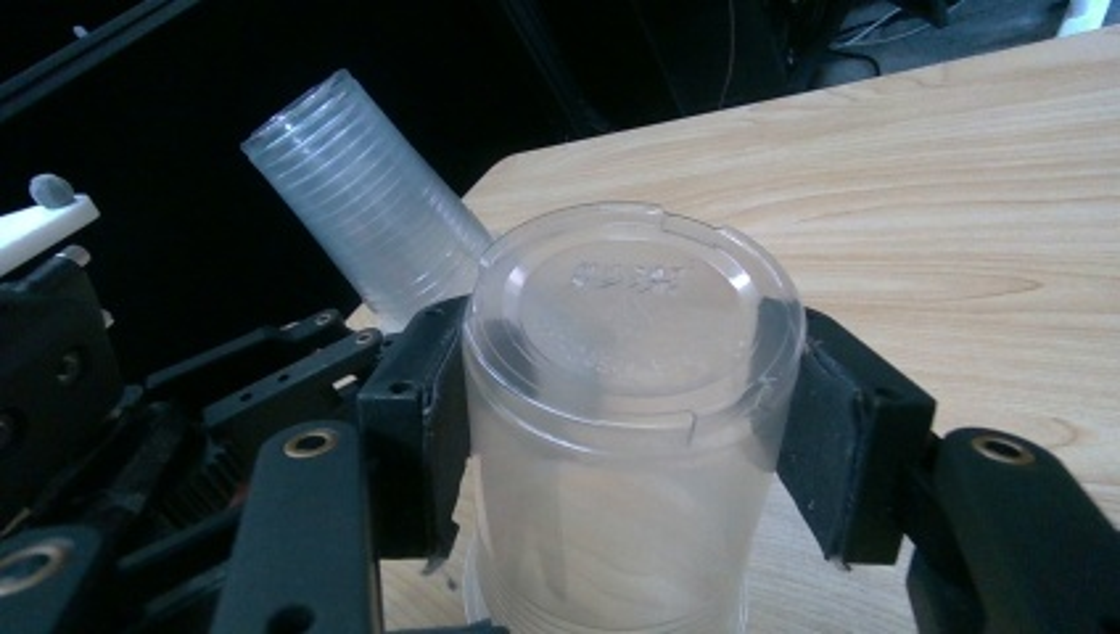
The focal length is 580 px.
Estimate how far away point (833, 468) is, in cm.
7.9
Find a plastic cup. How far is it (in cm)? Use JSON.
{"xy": [635, 323], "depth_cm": 8.6}
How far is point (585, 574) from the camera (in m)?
0.087
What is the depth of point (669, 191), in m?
0.405
